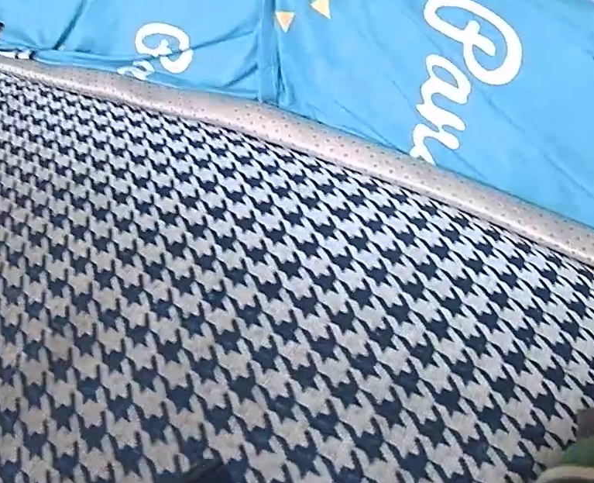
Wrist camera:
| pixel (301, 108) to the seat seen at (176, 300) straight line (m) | 0.223 |
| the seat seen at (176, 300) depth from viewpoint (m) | 0.344 |
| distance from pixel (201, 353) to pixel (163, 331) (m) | 0.029 |
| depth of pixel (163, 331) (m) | 0.327 |
